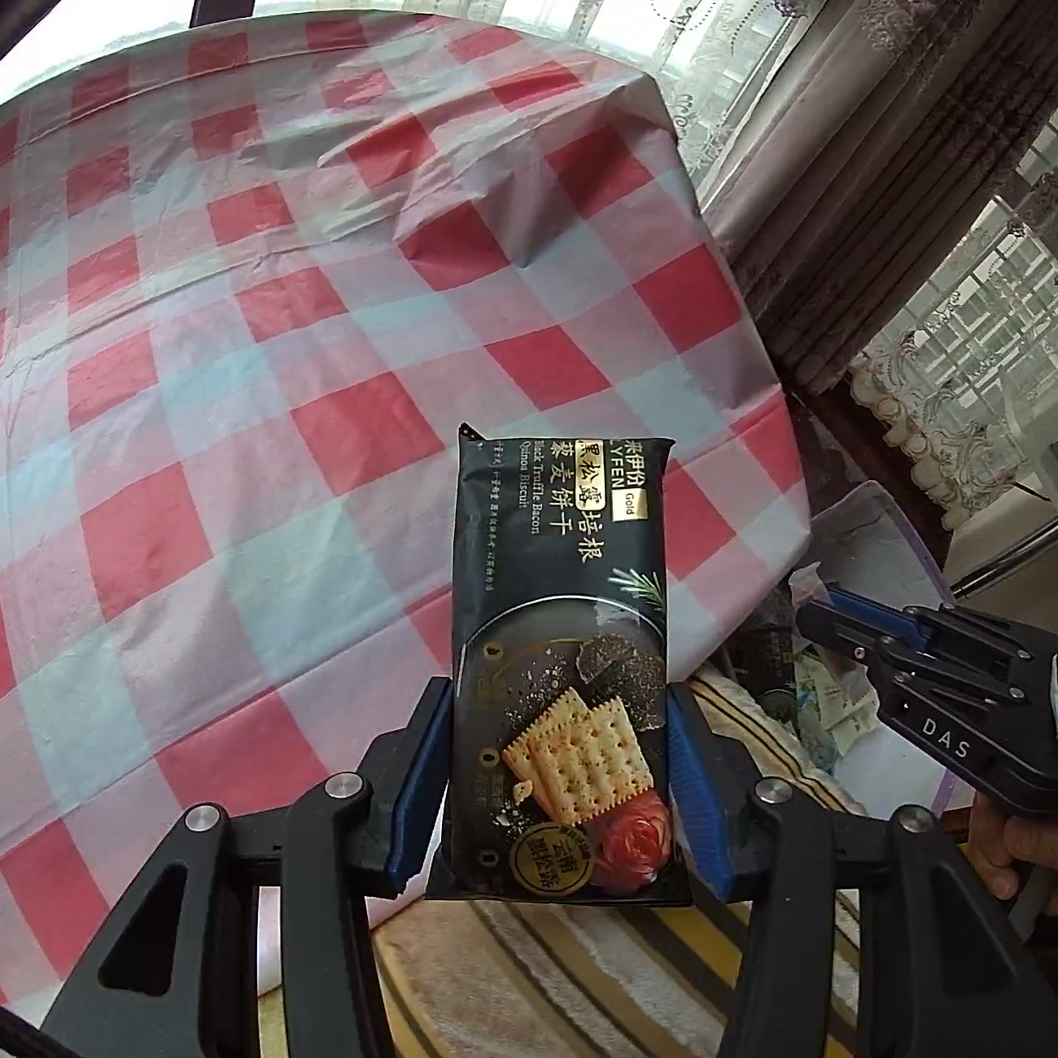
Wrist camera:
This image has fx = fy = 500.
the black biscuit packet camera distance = 99 millimetres
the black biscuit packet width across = 47 millimetres
